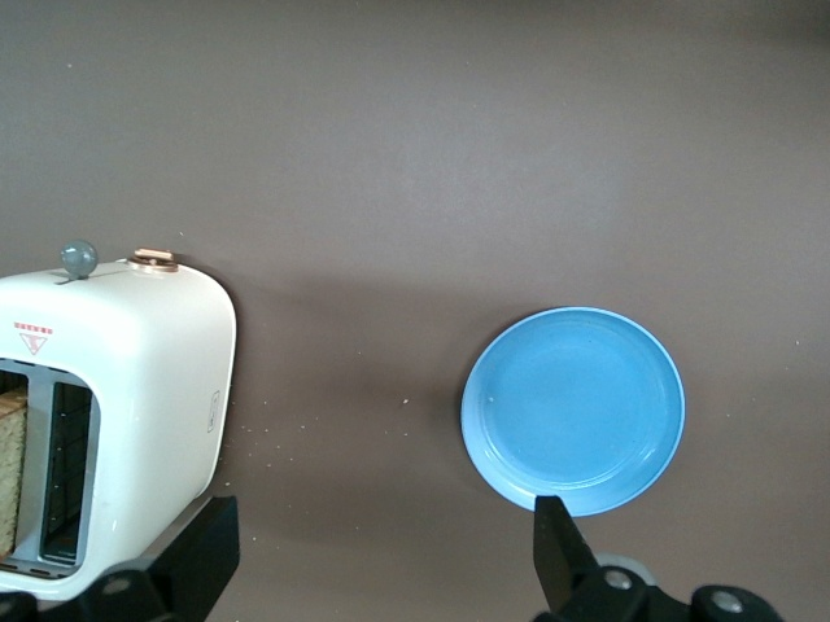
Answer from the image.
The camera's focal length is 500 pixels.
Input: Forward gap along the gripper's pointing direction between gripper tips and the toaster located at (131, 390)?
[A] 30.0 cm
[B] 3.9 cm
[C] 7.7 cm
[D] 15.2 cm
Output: [D]
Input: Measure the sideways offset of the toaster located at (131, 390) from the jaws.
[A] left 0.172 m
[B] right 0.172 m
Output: [A]
